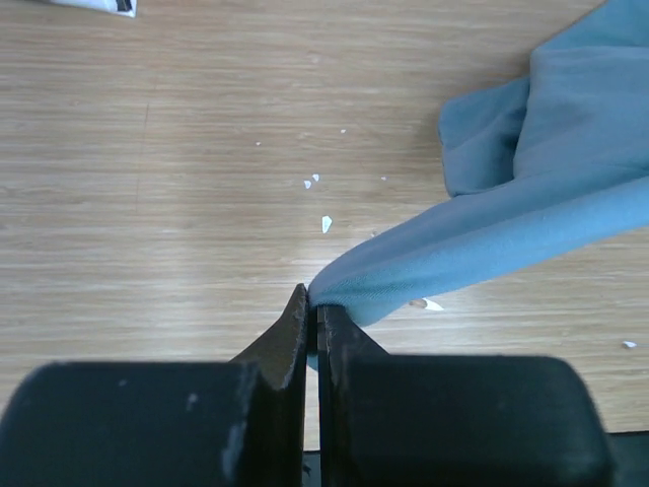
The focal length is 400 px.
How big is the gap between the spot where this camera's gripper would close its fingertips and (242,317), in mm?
244

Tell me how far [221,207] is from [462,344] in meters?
0.27

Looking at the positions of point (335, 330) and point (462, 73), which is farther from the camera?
point (462, 73)

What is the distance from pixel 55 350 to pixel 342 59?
0.38 meters

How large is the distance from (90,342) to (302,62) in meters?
0.33

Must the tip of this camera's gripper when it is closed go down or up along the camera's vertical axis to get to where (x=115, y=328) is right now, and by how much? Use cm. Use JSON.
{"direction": "down", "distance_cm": 5.8}

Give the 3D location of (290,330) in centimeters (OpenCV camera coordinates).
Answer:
(-0.9, 2.1, 10.0)

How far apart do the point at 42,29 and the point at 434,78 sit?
1.187ft

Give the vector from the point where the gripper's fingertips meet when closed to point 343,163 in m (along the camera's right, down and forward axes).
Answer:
(0.020, -0.096, 0.232)

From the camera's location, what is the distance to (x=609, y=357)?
0.42 meters

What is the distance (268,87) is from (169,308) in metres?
0.23

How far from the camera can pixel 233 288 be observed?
1.230 feet

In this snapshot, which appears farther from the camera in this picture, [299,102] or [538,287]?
[538,287]

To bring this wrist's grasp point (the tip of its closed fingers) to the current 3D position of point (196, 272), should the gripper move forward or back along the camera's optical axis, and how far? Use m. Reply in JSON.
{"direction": "forward", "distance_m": 0.222}

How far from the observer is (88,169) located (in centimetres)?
35.8

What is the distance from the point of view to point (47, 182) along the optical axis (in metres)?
0.35

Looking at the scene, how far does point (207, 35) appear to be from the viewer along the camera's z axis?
36.5 cm

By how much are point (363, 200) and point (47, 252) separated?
294 millimetres

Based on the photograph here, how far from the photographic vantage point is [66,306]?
1.183 feet

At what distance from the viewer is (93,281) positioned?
1.188 ft

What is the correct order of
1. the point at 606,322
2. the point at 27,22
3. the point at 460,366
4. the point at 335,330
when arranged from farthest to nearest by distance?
the point at 606,322
the point at 27,22
the point at 335,330
the point at 460,366

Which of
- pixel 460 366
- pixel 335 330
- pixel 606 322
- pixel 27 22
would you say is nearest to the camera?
pixel 460 366

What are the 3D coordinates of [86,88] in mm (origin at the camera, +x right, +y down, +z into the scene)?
(-216, -142, 356)

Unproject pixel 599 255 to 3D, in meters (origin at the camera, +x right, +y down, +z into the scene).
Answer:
(0.286, 0.010, 0.410)

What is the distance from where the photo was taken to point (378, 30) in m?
0.38

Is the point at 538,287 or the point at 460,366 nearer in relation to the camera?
the point at 460,366

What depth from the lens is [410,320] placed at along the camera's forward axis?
393 mm
